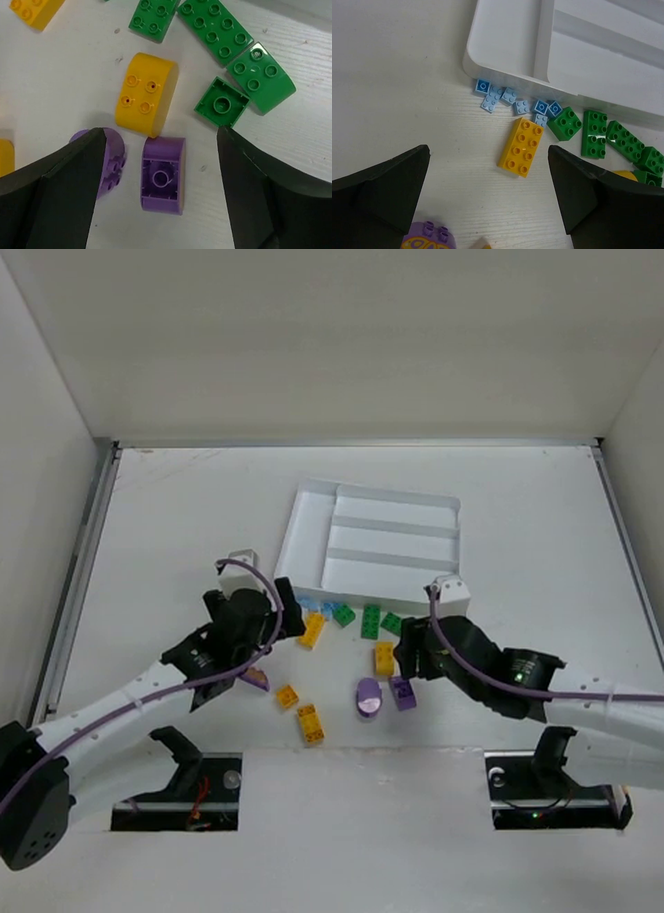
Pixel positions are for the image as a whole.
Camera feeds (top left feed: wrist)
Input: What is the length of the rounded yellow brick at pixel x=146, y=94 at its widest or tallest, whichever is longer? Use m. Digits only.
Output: 0.059
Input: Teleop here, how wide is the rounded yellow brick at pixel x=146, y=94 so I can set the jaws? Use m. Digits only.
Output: 0.041
